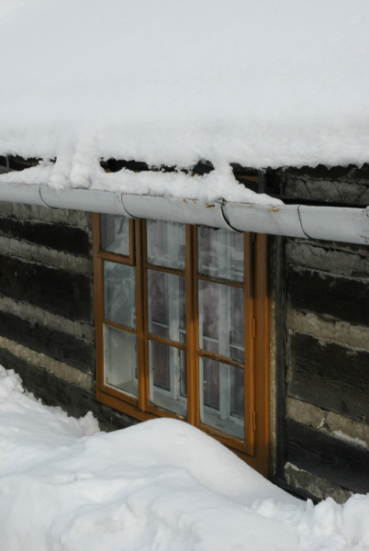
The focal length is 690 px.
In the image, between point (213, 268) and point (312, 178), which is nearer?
point (312, 178)

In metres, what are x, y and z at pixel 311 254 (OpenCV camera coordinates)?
(0.61, -0.10, 3.31)

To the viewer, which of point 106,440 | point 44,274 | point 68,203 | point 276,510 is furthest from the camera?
point 44,274

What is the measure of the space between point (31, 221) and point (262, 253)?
2522mm

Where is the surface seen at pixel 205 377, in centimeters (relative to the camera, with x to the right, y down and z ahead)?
(13, 63, 423)

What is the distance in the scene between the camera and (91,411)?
501 centimetres

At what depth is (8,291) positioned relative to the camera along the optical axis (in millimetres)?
5848

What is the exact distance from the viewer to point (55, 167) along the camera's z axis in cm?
372

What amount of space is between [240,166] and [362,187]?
20.6 inches

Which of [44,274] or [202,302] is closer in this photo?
[202,302]

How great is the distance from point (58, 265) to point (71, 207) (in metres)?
1.49

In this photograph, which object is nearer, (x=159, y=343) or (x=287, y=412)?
(x=287, y=412)

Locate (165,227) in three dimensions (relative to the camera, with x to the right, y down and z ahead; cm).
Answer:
(-12, -30, 430)

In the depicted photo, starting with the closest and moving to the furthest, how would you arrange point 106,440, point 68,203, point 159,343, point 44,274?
point 106,440 < point 68,203 < point 159,343 < point 44,274

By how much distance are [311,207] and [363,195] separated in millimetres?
513

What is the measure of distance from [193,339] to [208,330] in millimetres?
123

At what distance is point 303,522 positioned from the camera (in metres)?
2.38

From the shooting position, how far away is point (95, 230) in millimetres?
4688

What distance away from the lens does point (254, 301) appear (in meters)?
3.61

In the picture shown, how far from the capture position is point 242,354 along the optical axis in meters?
3.92

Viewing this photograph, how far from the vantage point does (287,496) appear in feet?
10.4

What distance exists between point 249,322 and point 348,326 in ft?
1.97

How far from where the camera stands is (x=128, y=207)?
335 cm
